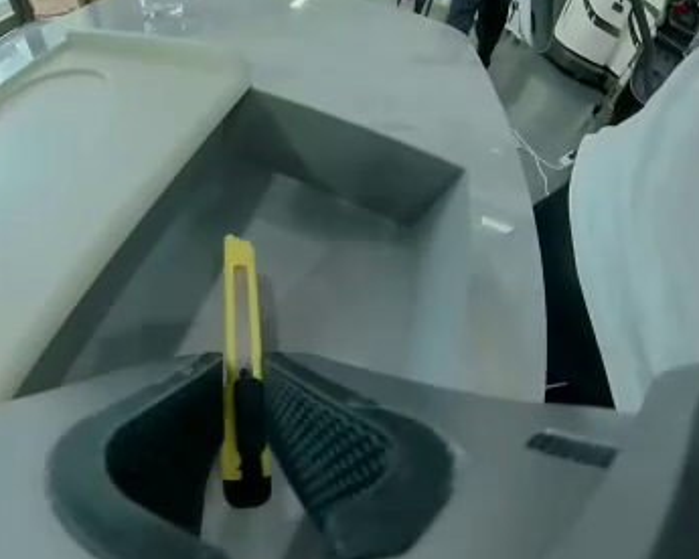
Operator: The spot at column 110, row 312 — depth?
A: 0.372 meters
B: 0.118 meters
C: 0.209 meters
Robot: B: 0.118 meters
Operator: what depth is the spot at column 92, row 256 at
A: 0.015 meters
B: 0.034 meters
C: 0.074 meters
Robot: C: 0.074 meters
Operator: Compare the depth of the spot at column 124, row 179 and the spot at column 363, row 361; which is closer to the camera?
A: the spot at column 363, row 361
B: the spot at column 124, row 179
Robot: B: the spot at column 124, row 179
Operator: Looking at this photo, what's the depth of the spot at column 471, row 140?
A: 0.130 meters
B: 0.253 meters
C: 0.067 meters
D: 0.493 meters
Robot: B: 0.253 meters
